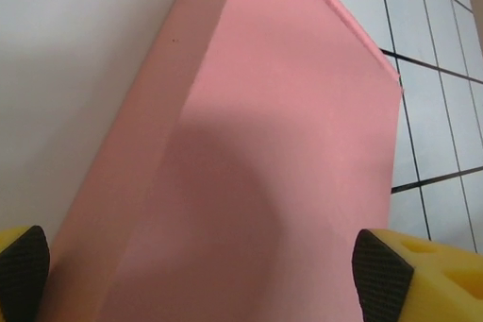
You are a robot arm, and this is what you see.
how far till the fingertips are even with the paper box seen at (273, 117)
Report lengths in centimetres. That'd be 3 cm.
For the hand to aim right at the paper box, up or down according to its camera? Looks like up.
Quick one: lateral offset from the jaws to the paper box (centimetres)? I'd say 2 cm to the right.
